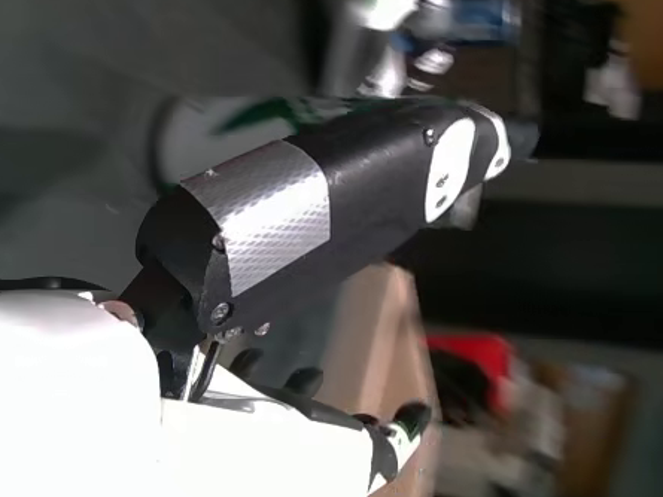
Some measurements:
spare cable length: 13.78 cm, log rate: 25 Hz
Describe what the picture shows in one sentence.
A black and white robotic hand with a silver textured patch on one finger is in the foreground, with a blurry, cluttered room behind it.
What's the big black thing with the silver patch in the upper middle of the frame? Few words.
A robotic finger
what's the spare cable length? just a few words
13.78 cm
distance camera point <648, 271>
2.96 m.
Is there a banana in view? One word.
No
Tell me the distance from the viewpoint to the can at pixel <219, 125>.
0.25 m.
Give me the depth of point <464, 293>.
3.43 m.
